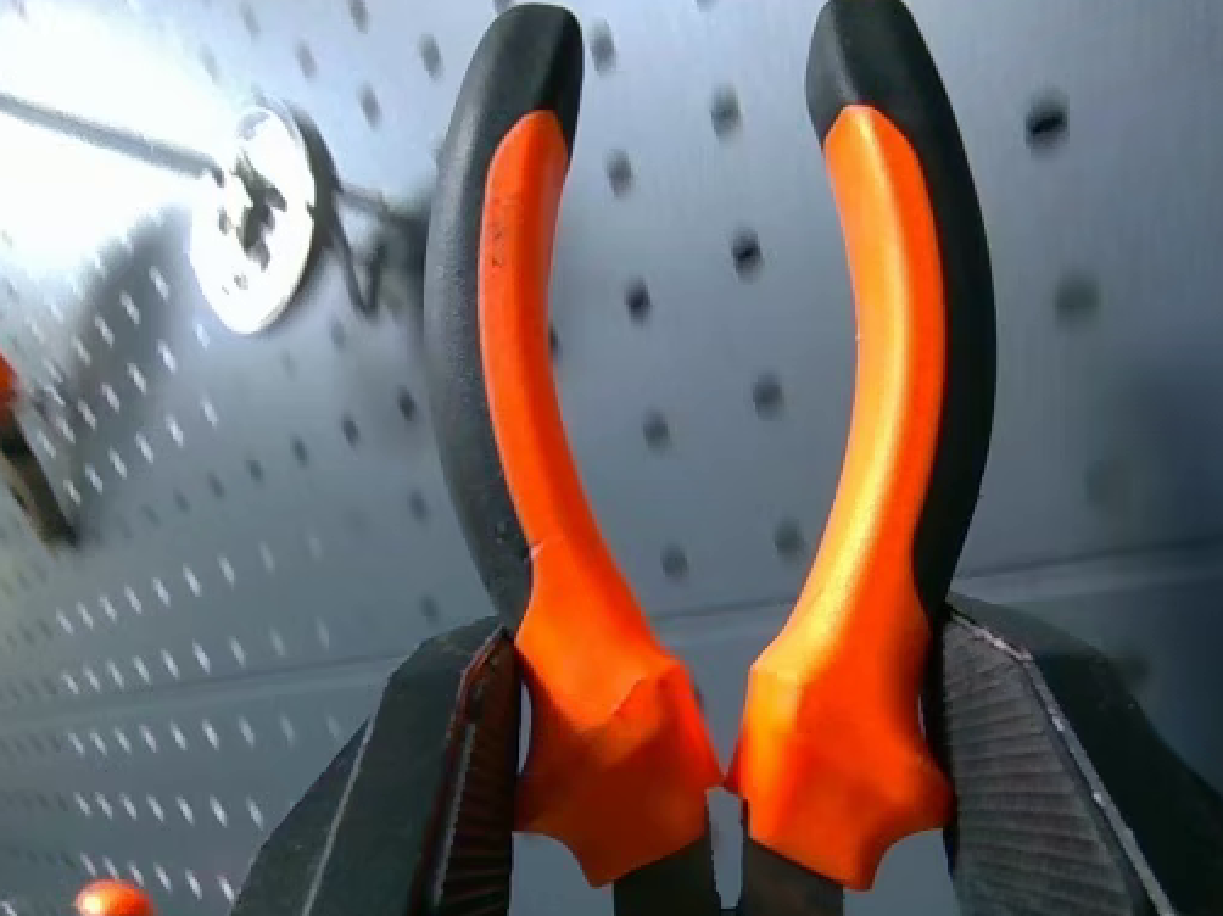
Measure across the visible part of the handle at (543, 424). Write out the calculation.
True size ≈ 7.7 cm
Edge pixels: (475, 57), (626, 871)
Size in the image = √((626 − 475)² + (871 − 57)²) = 828 px
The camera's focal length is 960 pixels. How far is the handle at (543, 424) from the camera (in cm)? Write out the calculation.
Depth = focal length × true size / size in the image = 960 × 7.7 / 828 = 8.9 cm
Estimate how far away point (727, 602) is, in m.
0.16
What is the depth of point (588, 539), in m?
0.09
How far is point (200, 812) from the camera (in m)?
0.29
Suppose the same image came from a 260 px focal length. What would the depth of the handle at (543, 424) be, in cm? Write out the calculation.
Depth = focal length × true size / size in the image = 260 × 7.7 / 828 = 2.4 cm
